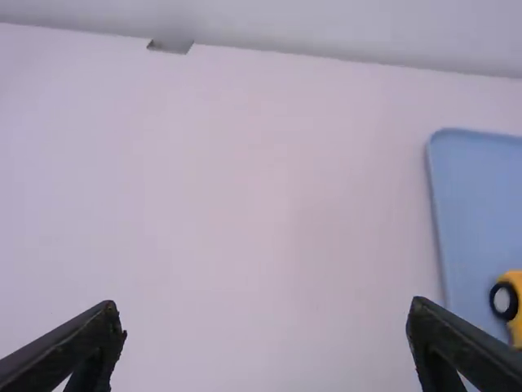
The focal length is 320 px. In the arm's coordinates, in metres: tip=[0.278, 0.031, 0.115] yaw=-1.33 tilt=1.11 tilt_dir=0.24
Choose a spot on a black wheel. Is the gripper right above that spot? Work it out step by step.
Black wheel: at (502, 296)
Spot straight below the gripper: (263, 388)
Error right in the image ≈ 0.183 m
Error up in the image ≈ 0.059 m
Image right, in the arm's axes = (cos(yaw), sin(yaw)) = (cos(-1.33), sin(-1.33)) = (0.238, -0.971)
Image up, in the arm's axes = (-sin(yaw), cos(yaw)) = (0.971, 0.238)
Move = error right × image right + error up × image up = 0.183 × (0.238, -0.971) + 0.059 × (0.971, 0.238) = (0.101, -0.164) m
Goal = tip + move = (0.278, 0.031) + (0.101, -0.164) = (0.379, -0.133) m
Length of the move = √(0.101² + (-0.164)²) = 0.193 m
Lined up (within 0.02 m)? 0.193 ≥ 0.02, so no
